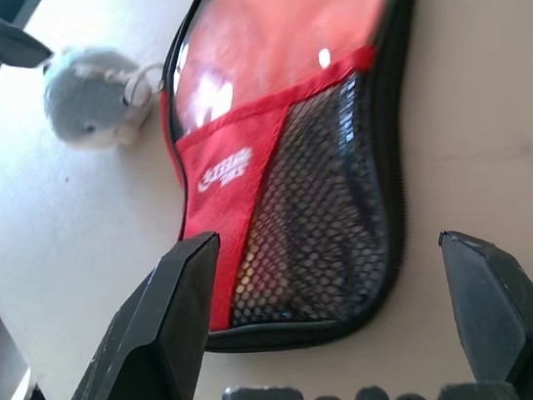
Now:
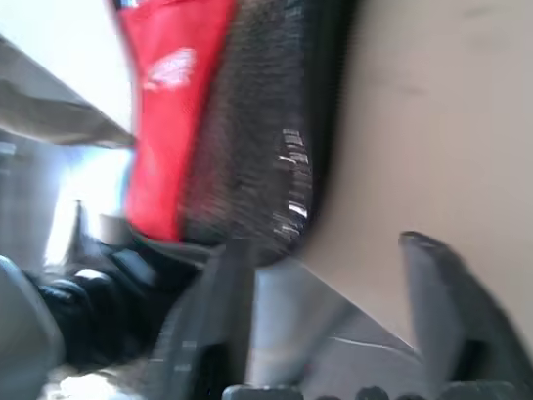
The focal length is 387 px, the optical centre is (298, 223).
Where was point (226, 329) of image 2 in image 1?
on the gripper
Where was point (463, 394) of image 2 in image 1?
on the gripper
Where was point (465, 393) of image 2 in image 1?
on the gripper
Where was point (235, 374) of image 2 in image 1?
on the gripper
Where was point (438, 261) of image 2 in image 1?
on the gripper
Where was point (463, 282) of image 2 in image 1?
on the gripper
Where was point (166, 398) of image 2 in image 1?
on the gripper
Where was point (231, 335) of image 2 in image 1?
on the gripper
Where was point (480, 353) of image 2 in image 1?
on the gripper
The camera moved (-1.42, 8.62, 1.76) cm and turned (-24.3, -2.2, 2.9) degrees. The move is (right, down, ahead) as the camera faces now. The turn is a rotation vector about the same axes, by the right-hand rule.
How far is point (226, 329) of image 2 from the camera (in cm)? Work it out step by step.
In image 1: it moves with the camera, so can't triangulate
Depth ≈ 8.6 cm
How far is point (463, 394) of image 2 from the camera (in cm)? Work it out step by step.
In image 1: it moves with the camera, so can't triangulate
Depth ≈ 6.6 cm
